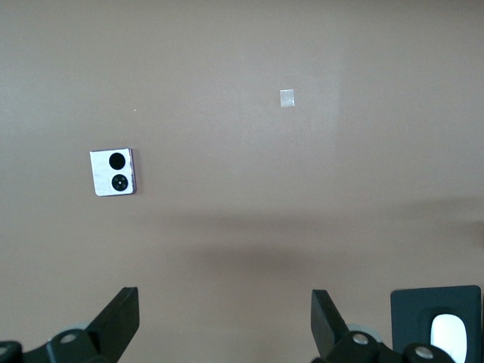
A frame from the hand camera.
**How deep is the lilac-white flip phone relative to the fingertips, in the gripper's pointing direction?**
38.2 centimetres or so.

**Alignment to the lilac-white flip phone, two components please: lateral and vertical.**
Just 23.1 centimetres left and 5.1 centimetres up.

